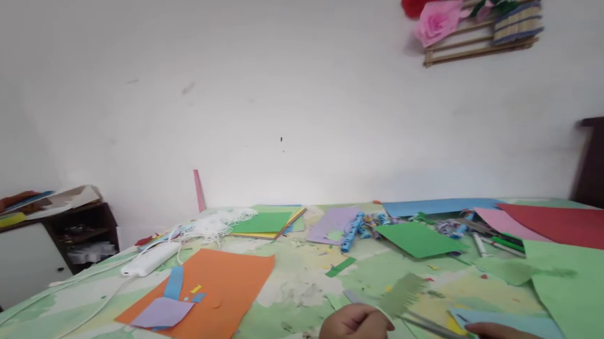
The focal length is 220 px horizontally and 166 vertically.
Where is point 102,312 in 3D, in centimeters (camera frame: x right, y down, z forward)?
(-35.2, 33.6, 28.9)

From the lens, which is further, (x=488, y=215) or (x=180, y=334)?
(x=488, y=215)

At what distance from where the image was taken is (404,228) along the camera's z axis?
576mm

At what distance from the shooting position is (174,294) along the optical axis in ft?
1.099

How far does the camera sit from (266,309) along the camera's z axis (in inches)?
11.88

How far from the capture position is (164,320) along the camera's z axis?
27.2 centimetres

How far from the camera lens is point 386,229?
56.7cm

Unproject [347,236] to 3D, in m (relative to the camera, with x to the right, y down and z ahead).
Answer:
(0.109, 0.215, 0.538)

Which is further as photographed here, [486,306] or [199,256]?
[199,256]

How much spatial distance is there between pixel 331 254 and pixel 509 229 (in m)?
0.396

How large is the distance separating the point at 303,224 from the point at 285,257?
21.9 centimetres

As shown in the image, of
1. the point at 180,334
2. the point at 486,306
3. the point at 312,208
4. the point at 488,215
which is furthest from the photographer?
the point at 312,208

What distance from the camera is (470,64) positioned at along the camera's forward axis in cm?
76.6

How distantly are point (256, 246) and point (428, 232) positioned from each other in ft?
1.341

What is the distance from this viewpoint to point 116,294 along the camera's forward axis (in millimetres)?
335

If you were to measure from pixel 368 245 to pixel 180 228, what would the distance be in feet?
1.874

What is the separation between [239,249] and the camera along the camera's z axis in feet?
1.679

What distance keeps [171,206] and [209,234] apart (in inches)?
36.64

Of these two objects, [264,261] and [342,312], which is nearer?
[342,312]

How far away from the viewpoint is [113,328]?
0.254 meters

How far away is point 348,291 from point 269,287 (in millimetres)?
134

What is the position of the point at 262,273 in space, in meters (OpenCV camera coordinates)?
(-0.076, 0.279, 0.408)

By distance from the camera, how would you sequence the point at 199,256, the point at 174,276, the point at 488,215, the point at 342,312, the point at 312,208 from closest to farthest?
the point at 342,312
the point at 174,276
the point at 199,256
the point at 488,215
the point at 312,208
